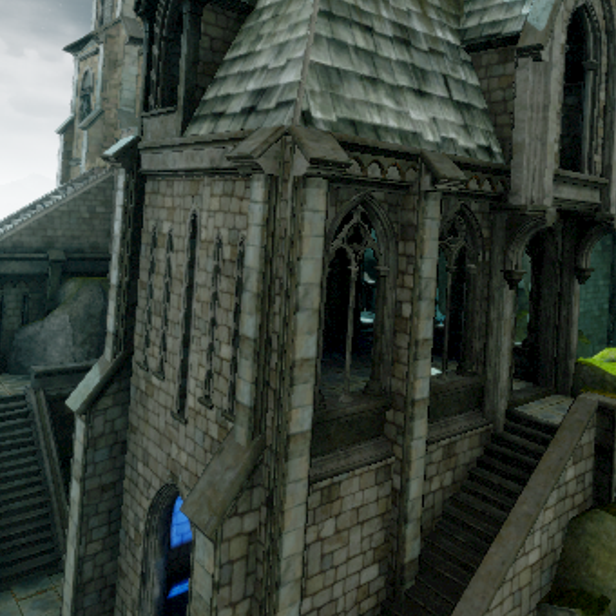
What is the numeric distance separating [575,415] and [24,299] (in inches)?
886

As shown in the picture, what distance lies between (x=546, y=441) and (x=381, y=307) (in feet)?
18.4

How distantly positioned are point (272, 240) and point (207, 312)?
3340 mm

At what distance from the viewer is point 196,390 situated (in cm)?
1350

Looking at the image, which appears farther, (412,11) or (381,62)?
(412,11)

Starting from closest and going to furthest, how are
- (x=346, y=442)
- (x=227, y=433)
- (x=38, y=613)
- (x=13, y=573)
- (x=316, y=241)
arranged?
1. (x=316, y=241)
2. (x=227, y=433)
3. (x=346, y=442)
4. (x=38, y=613)
5. (x=13, y=573)

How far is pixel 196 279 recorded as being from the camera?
1335 centimetres

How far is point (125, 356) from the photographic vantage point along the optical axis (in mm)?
16043

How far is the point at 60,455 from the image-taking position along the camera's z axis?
2384cm

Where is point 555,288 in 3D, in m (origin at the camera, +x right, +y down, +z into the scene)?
(7.47, -0.62, 16.98)

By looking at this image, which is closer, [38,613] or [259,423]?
[259,423]

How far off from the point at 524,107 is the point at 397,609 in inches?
456

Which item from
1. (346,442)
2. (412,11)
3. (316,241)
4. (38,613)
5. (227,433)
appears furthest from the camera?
(38,613)

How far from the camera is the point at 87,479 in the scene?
1624 cm

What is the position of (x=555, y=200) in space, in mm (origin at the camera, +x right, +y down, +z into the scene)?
(6454, -2817, 14290)

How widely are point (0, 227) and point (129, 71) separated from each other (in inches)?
391

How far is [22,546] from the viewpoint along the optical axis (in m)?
20.3

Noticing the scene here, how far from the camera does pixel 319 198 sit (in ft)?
33.2

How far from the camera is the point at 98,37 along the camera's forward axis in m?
29.4

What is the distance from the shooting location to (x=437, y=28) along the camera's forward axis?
46.1ft

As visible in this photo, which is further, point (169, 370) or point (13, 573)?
point (13, 573)

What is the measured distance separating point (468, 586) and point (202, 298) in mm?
7833

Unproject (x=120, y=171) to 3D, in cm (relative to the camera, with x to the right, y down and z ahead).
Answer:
(-491, -371, 1549)
